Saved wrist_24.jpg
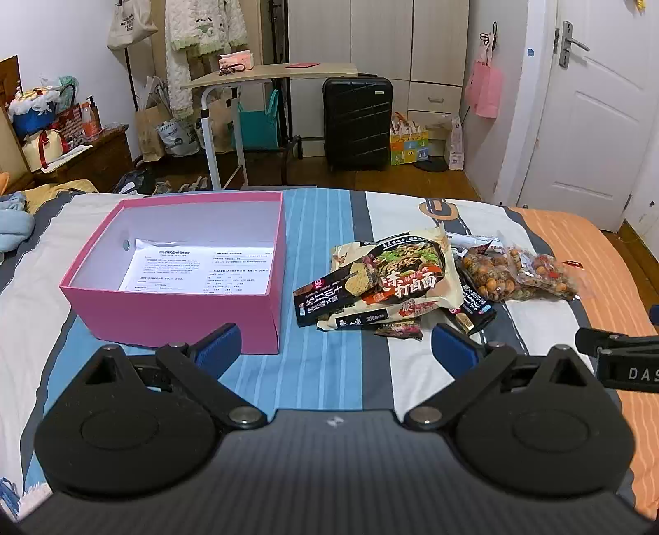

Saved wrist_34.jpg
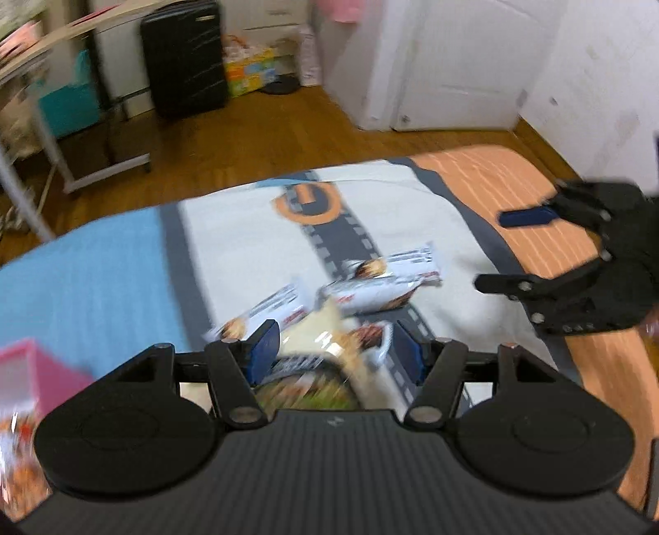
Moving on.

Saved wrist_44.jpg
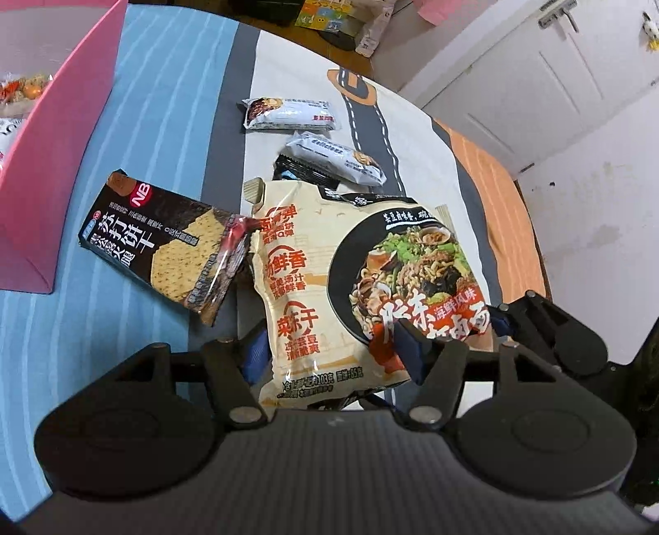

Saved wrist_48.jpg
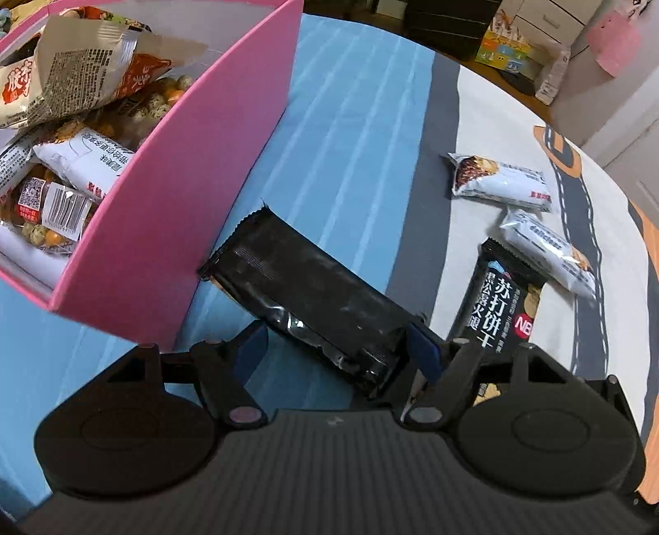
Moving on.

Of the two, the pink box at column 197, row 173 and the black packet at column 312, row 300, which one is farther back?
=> The black packet is more distant.
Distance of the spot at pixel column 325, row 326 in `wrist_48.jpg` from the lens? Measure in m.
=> The spot at pixel column 325, row 326 in `wrist_48.jpg` sits about 0.148 meters away.
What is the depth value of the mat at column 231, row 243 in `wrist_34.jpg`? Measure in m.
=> Somewhere near 0.302 meters.
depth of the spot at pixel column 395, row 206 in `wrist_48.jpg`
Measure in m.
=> Maybe 0.192 meters.
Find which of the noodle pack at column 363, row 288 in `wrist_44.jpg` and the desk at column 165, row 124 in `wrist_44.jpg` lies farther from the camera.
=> I think the desk.
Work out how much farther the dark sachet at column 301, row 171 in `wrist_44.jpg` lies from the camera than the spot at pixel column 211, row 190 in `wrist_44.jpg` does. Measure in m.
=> The dark sachet at column 301, row 171 in `wrist_44.jpg` is 0.041 meters farther back.
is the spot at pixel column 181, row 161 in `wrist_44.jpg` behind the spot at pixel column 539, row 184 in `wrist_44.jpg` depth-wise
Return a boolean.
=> false
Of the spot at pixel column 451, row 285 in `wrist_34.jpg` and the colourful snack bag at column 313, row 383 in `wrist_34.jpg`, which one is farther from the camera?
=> The spot at pixel column 451, row 285 in `wrist_34.jpg`, by depth.
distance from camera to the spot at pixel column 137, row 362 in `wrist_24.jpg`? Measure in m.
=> About 0.080 meters.
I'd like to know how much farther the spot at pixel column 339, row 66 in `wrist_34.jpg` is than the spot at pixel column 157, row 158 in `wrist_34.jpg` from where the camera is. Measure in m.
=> Roughly 0.155 meters.
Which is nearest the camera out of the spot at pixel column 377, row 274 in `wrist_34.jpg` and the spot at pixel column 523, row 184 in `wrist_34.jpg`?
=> The nearer one is the spot at pixel column 377, row 274 in `wrist_34.jpg`.
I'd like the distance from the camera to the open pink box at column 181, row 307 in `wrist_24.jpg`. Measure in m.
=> I'd estimate 0.273 meters.
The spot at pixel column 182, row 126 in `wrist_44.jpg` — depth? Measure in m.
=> Maybe 0.213 meters.
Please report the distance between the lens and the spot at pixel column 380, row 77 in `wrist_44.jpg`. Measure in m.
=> That's 1.221 meters.
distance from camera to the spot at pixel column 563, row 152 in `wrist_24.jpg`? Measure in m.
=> Approximately 1.013 meters.
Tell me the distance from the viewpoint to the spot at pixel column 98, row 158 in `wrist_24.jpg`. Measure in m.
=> Around 0.852 meters.
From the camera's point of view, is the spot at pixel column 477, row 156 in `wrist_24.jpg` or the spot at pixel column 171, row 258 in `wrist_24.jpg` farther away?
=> The spot at pixel column 477, row 156 in `wrist_24.jpg` is deeper.
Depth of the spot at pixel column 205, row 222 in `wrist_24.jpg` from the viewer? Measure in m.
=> I'd estimate 0.430 meters.
